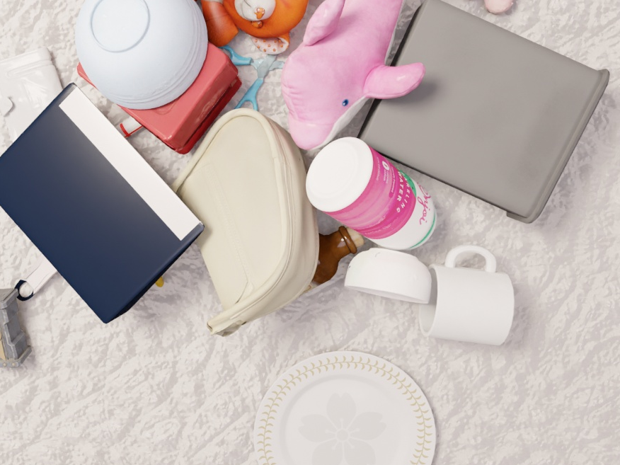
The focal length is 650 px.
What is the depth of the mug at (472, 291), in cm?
80.3
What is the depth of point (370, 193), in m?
0.712
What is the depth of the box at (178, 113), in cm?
77.7
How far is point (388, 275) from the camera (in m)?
0.772
